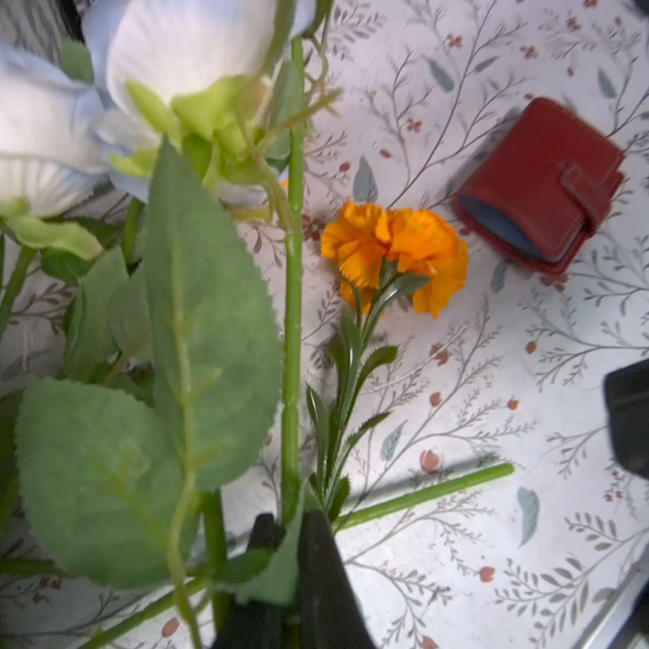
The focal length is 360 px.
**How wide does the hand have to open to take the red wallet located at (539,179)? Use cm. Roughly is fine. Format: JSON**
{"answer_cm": 8}

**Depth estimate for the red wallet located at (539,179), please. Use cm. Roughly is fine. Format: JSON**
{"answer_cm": 22}

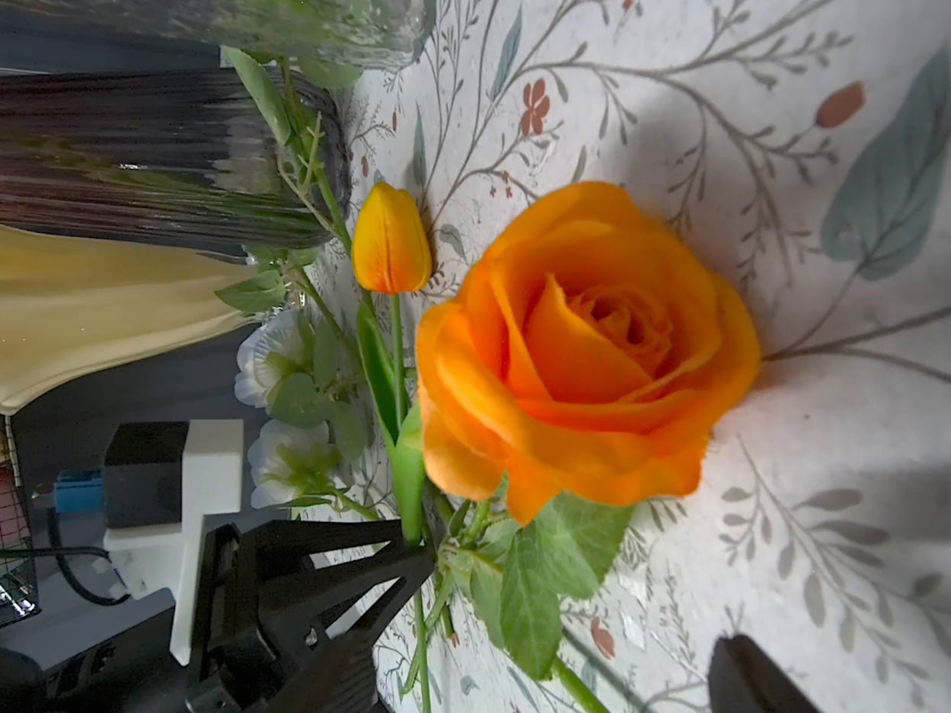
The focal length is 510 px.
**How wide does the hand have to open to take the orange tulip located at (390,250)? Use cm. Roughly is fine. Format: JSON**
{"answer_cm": 3}

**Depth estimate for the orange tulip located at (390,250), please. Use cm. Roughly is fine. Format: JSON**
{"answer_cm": 22}

